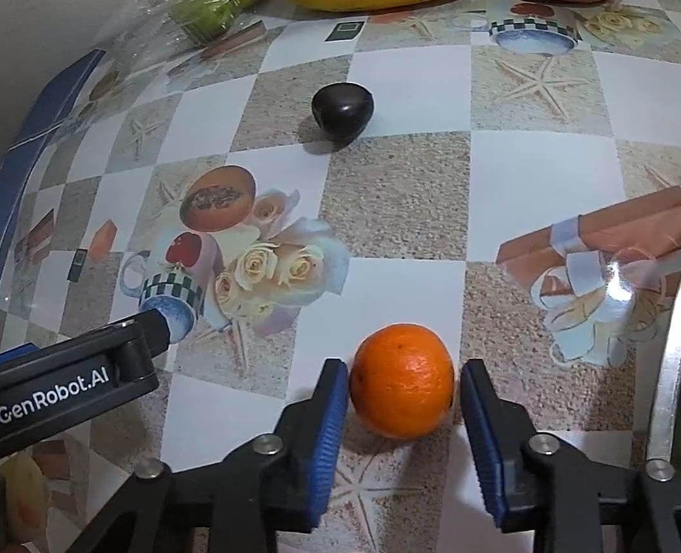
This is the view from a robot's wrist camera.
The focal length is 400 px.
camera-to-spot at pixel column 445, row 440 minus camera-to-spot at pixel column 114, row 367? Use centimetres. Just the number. 2.9
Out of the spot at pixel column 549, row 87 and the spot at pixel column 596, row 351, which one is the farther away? spot at pixel column 549, row 87
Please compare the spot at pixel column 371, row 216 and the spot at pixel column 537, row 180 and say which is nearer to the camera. spot at pixel column 537, row 180
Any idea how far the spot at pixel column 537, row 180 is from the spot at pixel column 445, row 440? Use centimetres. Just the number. 10.9
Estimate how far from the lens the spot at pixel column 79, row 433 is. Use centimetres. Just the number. 19.8
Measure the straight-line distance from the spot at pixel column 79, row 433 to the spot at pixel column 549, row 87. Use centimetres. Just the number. 33.1
